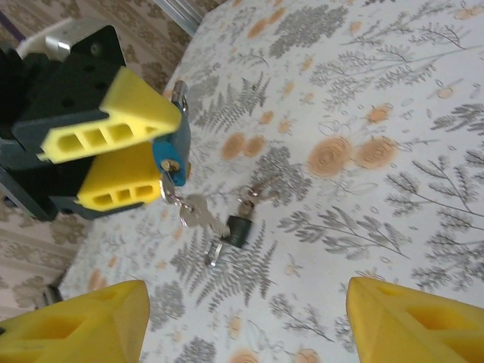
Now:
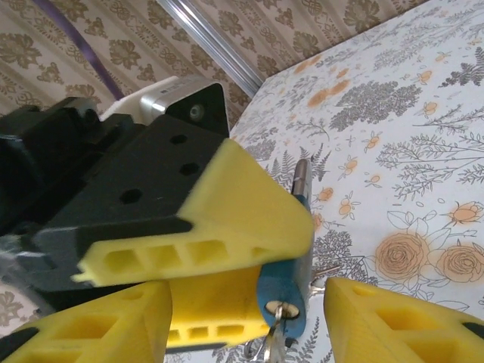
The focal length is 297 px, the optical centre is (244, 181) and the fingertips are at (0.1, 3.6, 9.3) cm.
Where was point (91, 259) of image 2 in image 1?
[49, 142]
